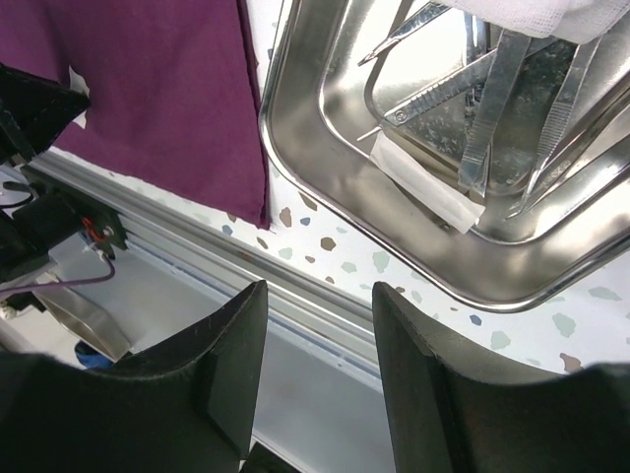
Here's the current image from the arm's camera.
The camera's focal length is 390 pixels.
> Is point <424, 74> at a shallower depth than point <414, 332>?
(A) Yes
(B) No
(B) No
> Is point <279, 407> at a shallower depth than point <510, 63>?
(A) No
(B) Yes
(A) No
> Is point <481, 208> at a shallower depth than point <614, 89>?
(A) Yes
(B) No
(B) No
